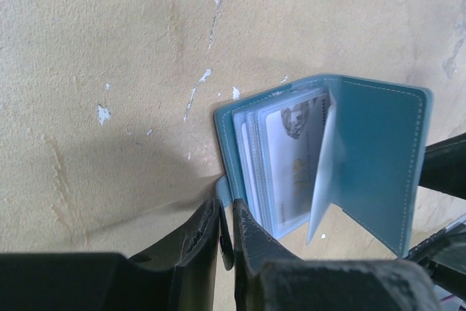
Q: Relative to my gripper, is the blue card holder located at (x=384, y=109) on the left or the right?
A: right
Q: How much more forward travel do the fingers need to be level with the blue card holder located at (x=384, y=109)? Answer in m.
A: 0.036m
